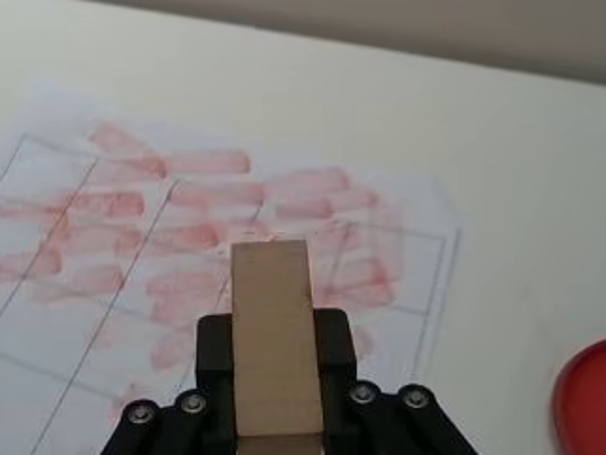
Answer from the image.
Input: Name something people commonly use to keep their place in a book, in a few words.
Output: A bookmark
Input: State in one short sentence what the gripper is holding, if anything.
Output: The gripper is holding a rectangular, light brown block that looks like wood.
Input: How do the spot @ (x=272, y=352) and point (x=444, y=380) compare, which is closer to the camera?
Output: That's the spot @ (x=272, y=352).
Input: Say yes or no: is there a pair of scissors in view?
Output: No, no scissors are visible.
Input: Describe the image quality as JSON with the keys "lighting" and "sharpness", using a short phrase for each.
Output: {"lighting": "fairly bright and even", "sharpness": "slightly soft"}
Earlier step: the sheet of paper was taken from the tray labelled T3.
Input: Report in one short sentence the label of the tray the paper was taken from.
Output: The paper was taken from the tray labelled T3.
